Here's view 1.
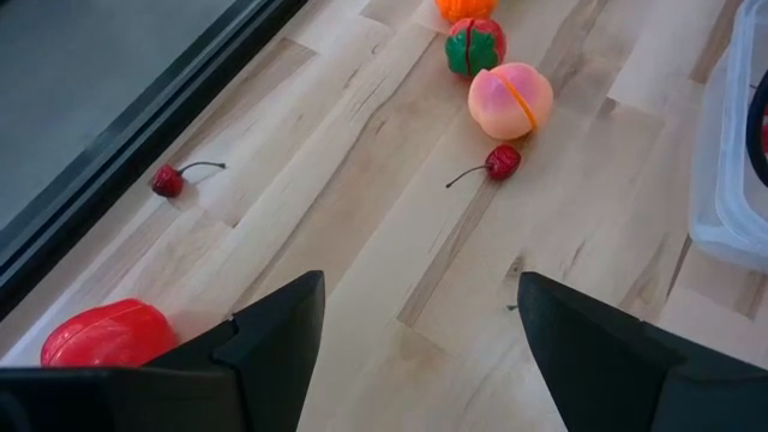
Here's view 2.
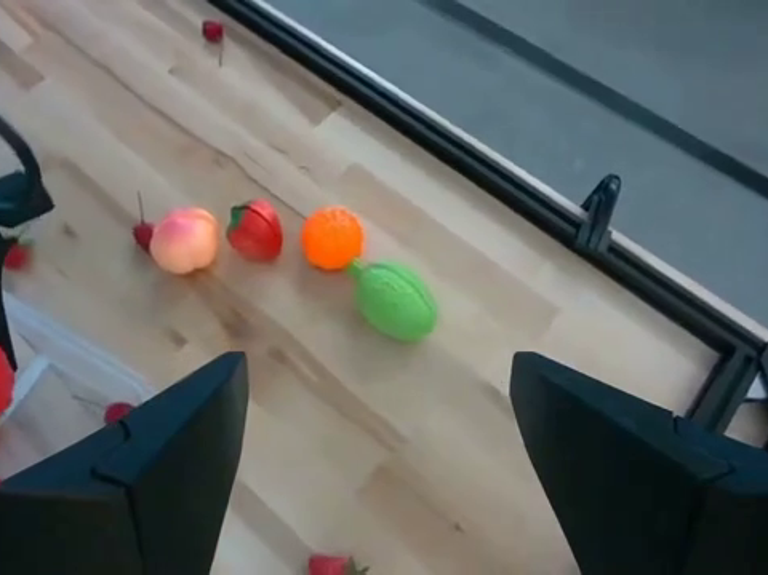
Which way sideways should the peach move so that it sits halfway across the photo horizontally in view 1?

Left

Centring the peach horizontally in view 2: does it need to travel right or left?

Right

